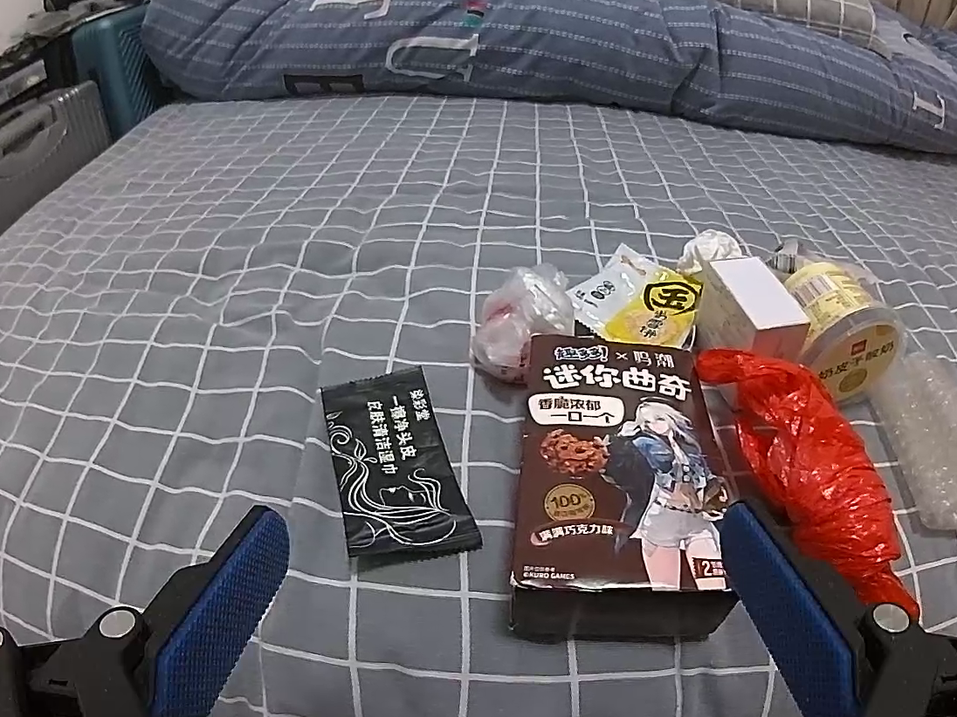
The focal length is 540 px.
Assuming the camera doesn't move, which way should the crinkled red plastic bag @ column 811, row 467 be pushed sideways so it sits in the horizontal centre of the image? Left.
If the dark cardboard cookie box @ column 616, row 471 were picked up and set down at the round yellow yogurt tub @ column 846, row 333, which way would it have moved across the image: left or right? Right.
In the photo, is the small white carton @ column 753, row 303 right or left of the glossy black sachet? Right.
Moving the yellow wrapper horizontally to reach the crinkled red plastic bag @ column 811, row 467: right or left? Right.
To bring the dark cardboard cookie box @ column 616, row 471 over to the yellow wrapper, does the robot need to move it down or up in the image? Up.
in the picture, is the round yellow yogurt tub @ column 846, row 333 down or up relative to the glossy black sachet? Up.
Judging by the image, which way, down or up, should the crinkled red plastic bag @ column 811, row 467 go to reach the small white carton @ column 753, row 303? Up.
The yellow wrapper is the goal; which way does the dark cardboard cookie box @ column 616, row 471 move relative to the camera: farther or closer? Farther.
